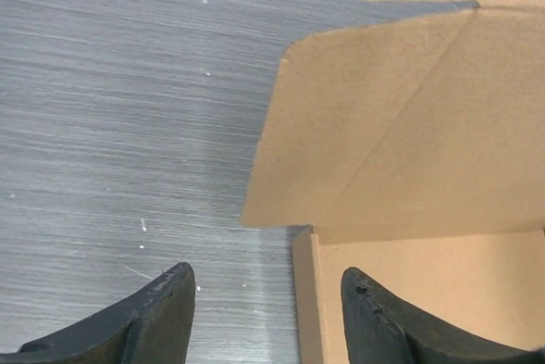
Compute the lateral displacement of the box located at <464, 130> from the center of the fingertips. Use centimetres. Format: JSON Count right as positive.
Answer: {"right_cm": 9.0}
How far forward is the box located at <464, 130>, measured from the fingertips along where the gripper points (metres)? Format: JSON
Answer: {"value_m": 0.066}
